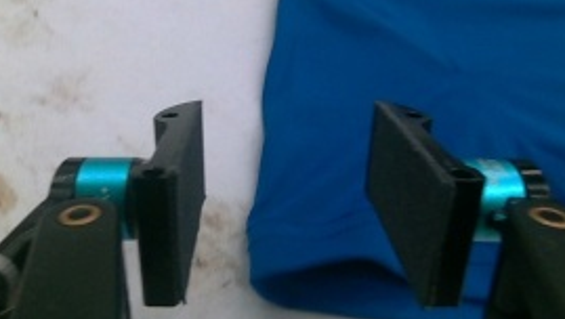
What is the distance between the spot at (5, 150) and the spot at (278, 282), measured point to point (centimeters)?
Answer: ~9.8 cm.
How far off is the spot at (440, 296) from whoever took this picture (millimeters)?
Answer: ~85 mm.
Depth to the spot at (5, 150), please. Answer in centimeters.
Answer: ~14.2 cm.
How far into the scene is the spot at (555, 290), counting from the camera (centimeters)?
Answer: ~6.0 cm.
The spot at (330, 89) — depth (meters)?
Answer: ~0.186 m.
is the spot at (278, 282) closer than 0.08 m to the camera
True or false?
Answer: False.
